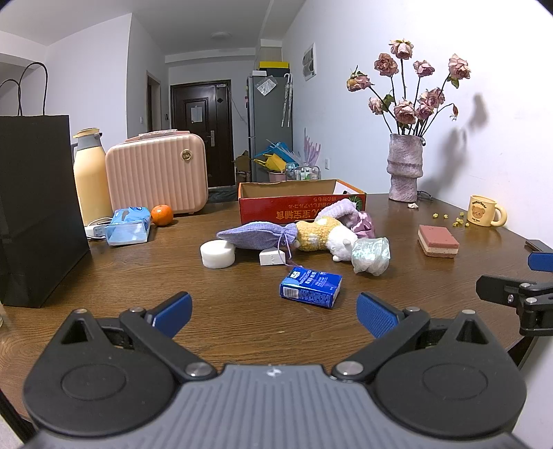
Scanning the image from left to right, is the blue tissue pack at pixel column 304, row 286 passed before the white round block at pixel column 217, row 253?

no

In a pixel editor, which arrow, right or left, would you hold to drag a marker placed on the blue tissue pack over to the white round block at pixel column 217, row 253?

left

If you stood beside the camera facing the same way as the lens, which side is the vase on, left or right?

right

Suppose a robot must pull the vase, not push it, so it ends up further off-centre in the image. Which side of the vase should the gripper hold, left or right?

right

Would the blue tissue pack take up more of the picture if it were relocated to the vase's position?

no

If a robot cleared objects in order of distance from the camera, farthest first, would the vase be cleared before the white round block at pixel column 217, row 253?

yes

